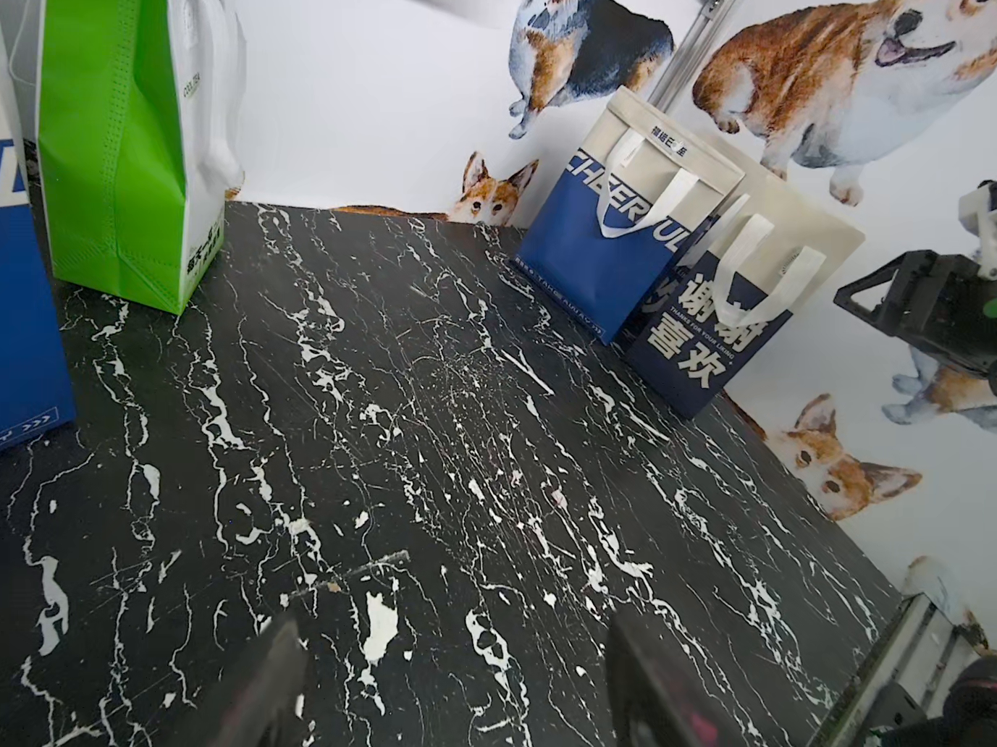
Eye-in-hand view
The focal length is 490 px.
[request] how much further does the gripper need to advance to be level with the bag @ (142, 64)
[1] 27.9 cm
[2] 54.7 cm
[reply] 1
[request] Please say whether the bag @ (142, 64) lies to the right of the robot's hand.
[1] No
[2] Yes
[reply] 1
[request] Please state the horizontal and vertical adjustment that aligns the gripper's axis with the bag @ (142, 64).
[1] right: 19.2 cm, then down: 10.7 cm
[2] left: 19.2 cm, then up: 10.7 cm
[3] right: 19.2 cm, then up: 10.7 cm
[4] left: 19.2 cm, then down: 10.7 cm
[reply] 2
